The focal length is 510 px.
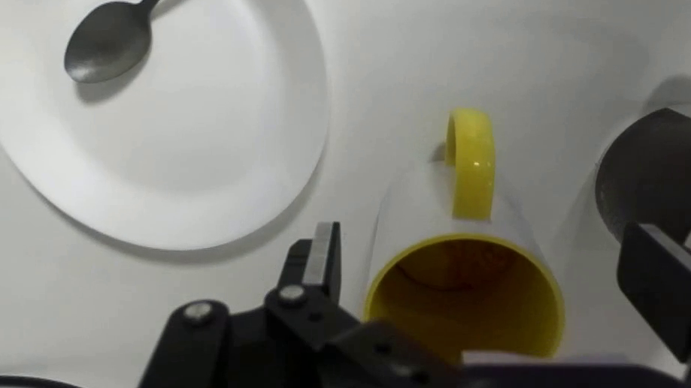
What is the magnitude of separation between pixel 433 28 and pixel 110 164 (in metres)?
0.193

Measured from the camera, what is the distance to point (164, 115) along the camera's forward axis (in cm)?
28.4

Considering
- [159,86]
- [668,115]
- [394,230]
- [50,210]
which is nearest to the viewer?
[394,230]

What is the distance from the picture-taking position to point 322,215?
29.8cm

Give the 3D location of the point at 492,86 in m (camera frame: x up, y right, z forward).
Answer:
(0.055, 0.076, 0.259)

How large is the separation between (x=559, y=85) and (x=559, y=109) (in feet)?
0.042

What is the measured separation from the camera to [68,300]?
13.56 inches

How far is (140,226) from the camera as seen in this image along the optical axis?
0.991ft

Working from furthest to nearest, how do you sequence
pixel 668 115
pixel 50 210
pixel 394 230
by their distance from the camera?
1. pixel 50 210
2. pixel 668 115
3. pixel 394 230

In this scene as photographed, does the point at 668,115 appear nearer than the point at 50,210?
Yes

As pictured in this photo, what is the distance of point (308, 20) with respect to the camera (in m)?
0.246

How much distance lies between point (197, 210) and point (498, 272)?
17.1 cm

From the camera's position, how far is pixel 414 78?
0.262m

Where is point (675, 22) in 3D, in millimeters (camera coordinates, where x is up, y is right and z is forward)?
(83, 159, 236)

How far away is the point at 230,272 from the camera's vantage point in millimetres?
321

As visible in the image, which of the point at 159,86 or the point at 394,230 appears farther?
the point at 159,86

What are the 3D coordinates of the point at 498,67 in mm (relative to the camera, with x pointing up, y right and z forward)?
(64, 78, 255)

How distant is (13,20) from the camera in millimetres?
267

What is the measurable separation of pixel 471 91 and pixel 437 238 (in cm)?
10.6

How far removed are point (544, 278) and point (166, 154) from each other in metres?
0.208

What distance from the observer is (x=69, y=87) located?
284 mm

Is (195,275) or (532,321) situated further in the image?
(195,275)

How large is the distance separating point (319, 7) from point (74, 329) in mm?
263
